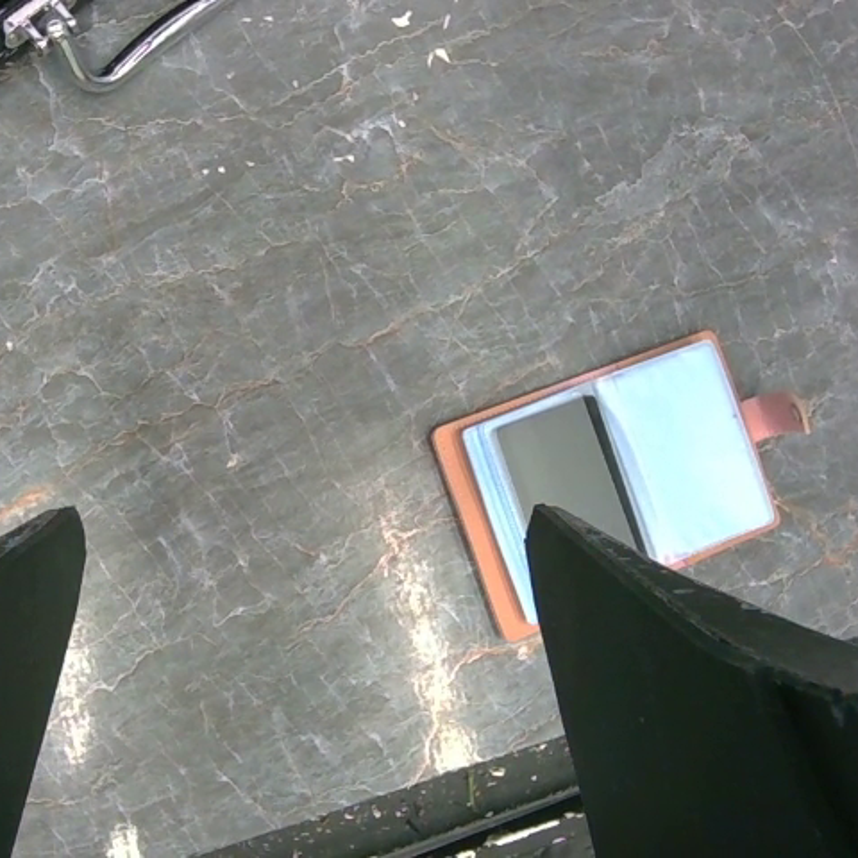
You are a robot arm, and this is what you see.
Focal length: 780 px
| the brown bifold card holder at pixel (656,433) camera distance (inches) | 14.5 |
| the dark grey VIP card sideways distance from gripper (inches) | 4.5 to the right |
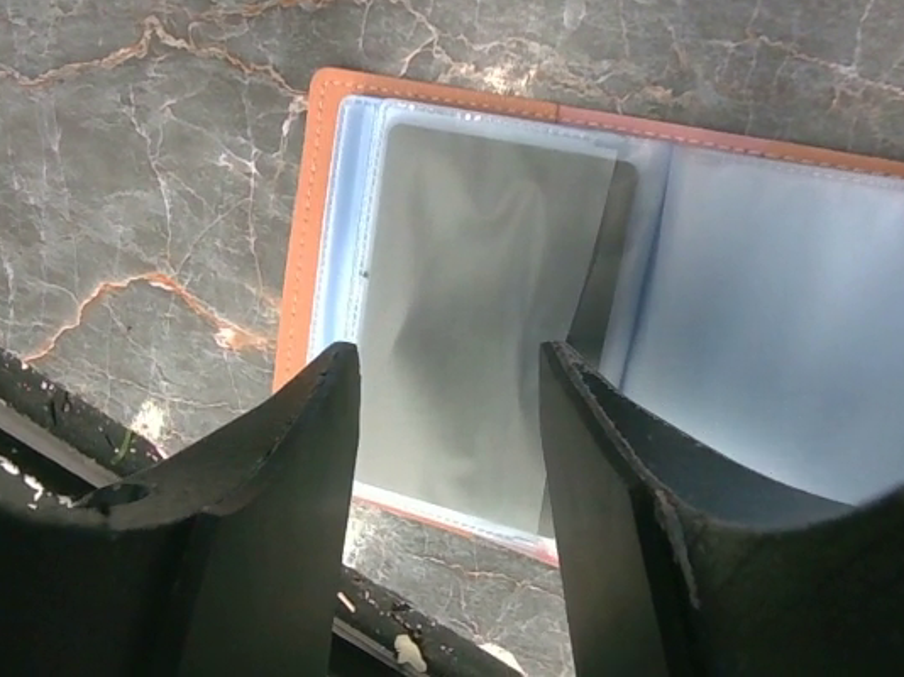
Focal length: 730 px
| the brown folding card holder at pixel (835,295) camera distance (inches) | 5.5 |
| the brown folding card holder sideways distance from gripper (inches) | 2.9 to the right |
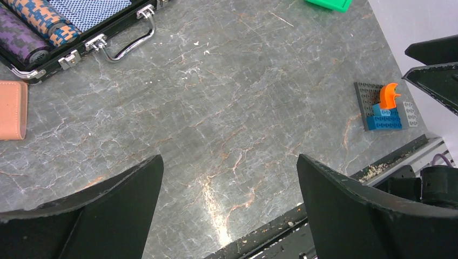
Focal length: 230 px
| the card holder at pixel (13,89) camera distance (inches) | 11.4 |
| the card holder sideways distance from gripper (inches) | 10.7 to the left |
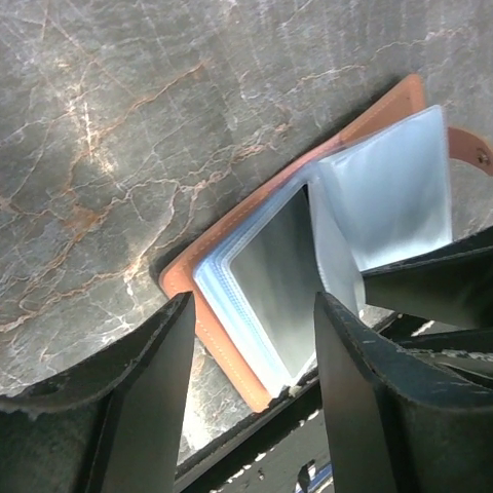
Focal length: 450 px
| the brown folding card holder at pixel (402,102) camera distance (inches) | 8.6 |
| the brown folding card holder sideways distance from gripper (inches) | 2.9 to the right |
